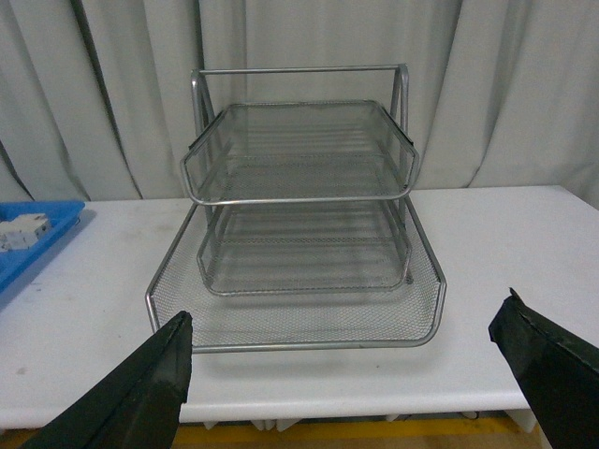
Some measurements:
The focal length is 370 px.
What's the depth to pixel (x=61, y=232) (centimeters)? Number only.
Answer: 63.8
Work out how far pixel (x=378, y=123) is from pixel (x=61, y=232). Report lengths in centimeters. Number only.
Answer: 57.9
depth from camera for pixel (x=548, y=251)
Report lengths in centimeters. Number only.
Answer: 57.4
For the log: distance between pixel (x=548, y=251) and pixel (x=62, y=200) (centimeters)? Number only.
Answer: 89.6
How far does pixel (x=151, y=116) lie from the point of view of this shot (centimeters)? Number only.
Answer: 67.4
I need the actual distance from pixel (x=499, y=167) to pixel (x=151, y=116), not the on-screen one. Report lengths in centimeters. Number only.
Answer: 66.1
